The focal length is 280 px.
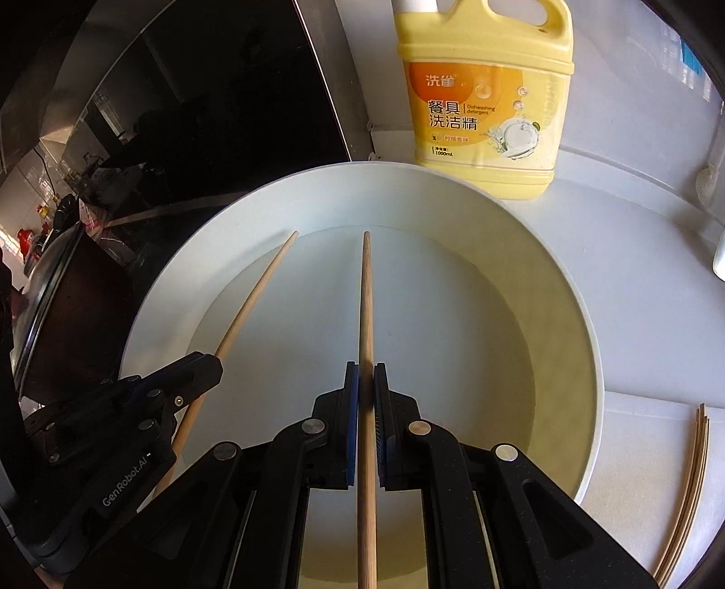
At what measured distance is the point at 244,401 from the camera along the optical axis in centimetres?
17.2

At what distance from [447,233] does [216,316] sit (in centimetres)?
19.4

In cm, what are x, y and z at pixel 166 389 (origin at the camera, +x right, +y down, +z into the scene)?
(-9.3, 3.7, 10.3)

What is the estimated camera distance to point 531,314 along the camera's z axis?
0.142 m

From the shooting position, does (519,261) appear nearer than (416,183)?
Yes

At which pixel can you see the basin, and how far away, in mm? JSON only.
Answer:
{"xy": [585, 317], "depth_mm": 96}

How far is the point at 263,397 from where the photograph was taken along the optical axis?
171mm

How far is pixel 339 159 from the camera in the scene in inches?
9.98

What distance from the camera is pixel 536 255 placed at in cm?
12.3

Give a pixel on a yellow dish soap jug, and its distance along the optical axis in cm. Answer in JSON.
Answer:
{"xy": [485, 100], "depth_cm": 14.8}

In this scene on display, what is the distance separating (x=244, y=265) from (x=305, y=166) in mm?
132

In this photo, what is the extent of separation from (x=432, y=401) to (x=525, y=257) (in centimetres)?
9.6

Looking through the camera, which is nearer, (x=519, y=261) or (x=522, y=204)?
(x=519, y=261)

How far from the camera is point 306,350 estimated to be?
180mm

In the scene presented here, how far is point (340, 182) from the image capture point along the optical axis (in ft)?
0.620

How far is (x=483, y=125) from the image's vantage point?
16.8 centimetres

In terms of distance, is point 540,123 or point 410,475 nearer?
point 410,475

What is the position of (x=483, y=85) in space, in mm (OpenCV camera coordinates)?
(85, -160, 137)

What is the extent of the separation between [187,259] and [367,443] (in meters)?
0.193
